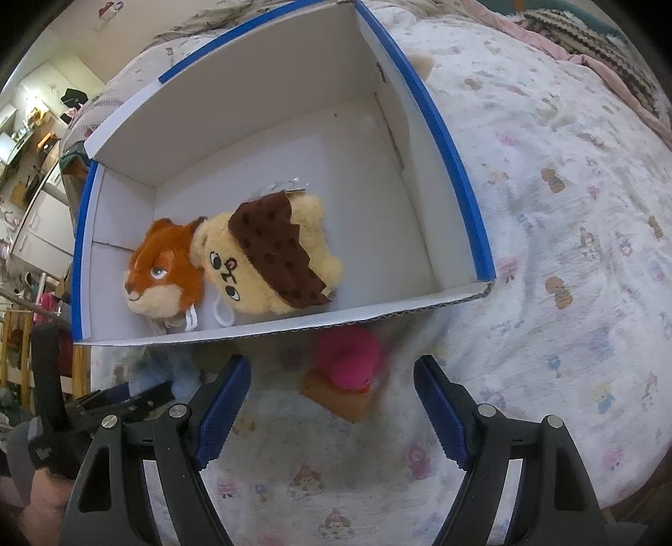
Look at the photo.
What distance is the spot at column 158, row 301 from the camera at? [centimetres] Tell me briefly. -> It's roughly 20.7 centimeters from the lens.
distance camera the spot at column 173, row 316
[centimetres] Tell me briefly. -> The spot at column 173, row 316 sits about 23.0 centimeters away.
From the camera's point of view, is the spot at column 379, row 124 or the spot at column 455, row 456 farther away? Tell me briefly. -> The spot at column 379, row 124 is the farther one.
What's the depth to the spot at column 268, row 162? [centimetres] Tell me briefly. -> Approximately 24.0 centimeters.
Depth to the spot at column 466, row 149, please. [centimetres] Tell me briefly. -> Somewhere near 20.9 centimeters.
